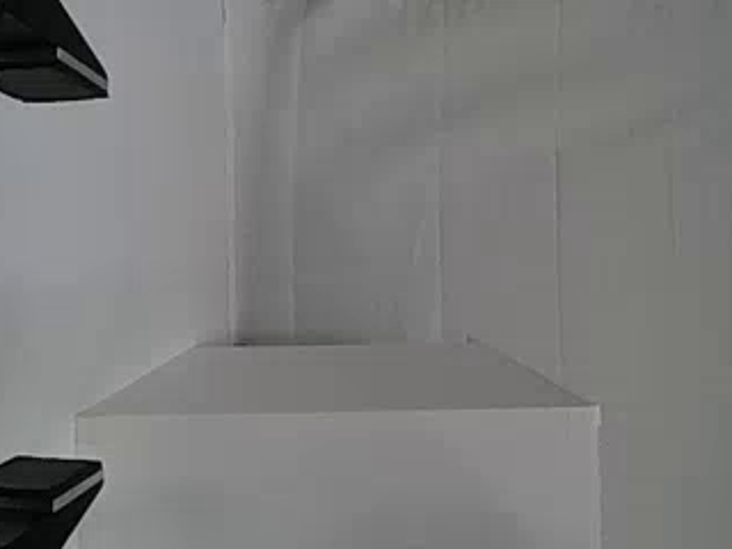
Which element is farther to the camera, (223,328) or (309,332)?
(309,332)

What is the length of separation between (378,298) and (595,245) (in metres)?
0.435

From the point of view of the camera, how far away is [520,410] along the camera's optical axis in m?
0.382

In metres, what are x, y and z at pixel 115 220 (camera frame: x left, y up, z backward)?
(0.235, 0.050, -0.452)

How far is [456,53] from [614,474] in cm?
87.7

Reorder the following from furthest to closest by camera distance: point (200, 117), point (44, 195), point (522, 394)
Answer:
point (200, 117) > point (522, 394) > point (44, 195)

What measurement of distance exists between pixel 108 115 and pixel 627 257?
0.928 meters

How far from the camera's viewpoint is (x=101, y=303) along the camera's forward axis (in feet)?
1.375

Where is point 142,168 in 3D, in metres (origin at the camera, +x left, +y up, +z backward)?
(0.241, 0.115, -0.522)

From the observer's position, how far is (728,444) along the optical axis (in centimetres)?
100.2

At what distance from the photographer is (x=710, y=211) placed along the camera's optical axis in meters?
0.994

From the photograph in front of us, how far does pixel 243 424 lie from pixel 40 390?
14.3 cm

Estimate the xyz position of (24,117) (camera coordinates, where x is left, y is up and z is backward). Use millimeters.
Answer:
(232, 106, -322)

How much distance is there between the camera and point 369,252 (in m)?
0.949

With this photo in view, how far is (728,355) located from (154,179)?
1089 millimetres

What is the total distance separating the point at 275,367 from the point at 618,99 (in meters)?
0.860

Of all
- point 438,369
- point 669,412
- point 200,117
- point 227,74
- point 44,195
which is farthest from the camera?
point 669,412

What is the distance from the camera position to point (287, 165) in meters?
0.936

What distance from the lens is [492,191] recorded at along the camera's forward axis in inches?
37.97

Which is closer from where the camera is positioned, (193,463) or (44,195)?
(44,195)

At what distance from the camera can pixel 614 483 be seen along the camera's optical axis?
985mm

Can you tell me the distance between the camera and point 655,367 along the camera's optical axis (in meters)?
0.990

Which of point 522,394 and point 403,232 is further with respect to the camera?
point 403,232
